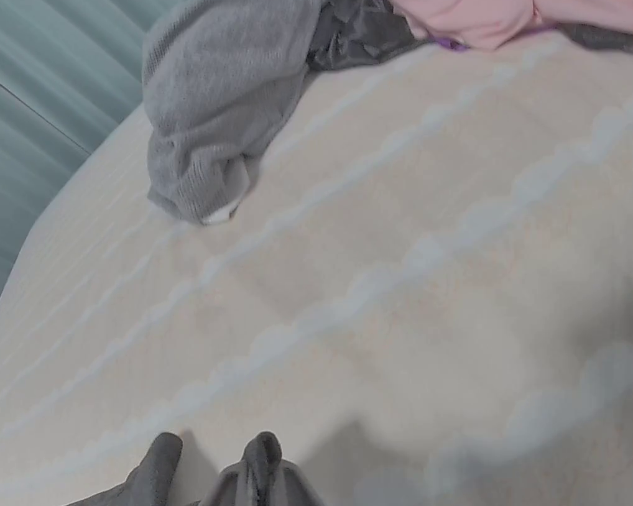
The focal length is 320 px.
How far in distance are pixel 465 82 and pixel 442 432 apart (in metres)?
0.197

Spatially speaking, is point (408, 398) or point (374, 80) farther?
point (374, 80)

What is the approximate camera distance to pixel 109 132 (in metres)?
1.247

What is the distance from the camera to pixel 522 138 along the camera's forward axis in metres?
0.147

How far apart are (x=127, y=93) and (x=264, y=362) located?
4.890ft

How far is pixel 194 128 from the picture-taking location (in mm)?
217

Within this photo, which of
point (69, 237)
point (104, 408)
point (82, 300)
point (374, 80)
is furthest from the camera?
point (69, 237)

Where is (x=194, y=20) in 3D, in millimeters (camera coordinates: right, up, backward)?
(-96, 207, -239)

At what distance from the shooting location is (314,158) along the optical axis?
218 millimetres

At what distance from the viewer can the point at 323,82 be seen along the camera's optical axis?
280 mm

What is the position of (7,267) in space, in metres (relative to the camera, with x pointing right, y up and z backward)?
(-1.926, -0.025, -1.453)

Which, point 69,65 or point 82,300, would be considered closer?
point 82,300

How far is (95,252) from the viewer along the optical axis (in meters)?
0.352

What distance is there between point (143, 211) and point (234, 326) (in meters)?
0.238

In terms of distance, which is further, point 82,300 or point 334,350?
point 82,300

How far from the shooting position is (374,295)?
0.455ft

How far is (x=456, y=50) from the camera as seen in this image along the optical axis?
21.3 cm

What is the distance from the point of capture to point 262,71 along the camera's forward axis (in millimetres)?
247

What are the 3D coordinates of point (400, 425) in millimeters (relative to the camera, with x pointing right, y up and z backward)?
(32, -59, -103)

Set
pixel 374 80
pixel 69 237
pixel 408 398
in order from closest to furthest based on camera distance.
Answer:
pixel 408 398
pixel 374 80
pixel 69 237

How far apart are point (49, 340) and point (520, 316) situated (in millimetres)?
448

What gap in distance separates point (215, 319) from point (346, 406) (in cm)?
9.5
